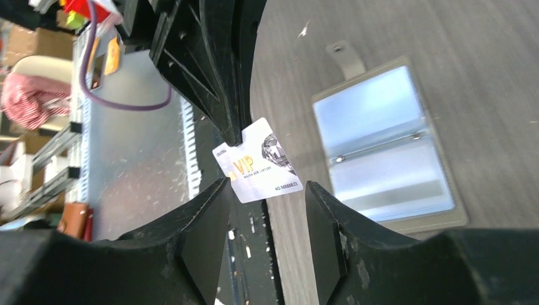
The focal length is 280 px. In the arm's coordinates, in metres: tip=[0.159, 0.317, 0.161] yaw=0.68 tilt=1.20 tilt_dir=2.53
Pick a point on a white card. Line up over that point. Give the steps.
White card: pixel (255, 164)
Spot straight below the gripper: (295, 189)
Offset right in the picture ≈ -0.033 m
Offset up in the picture ≈ 0.019 m
Picture right, in the arm's axes = (cos(yaw), sin(yaw)) = (cos(0.68), sin(0.68)) = (0.778, 0.629)
Picture up, in the arm's axes = (-sin(yaw), cos(yaw)) = (-0.629, 0.778)
Move = offset right × picture right + offset up × picture up = -0.033 × (0.778, 0.629) + 0.019 × (-0.629, 0.778) = (-0.038, -0.006) m
New position = tip + move = (0.159, 0.317) + (-0.038, -0.006) = (0.121, 0.311) m
Distance to move = √((-0.038)² + (-0.006)²) = 0.038 m
Lined up before the move (within 0.02 m)? 0.038 ≥ 0.02, so no
